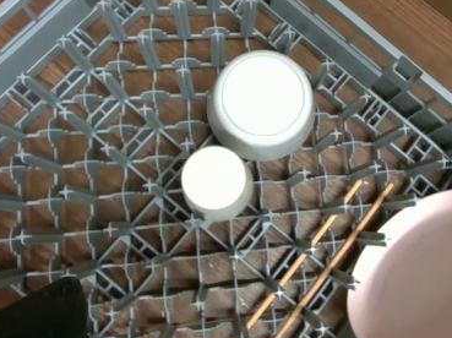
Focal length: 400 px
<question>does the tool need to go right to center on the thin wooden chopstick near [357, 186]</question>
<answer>yes</answer>
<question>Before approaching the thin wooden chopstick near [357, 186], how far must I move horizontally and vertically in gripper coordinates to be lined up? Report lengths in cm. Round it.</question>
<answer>9 cm right, 16 cm down.</answer>
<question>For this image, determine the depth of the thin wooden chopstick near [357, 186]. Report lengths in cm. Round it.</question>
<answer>Approximately 47 cm.</answer>
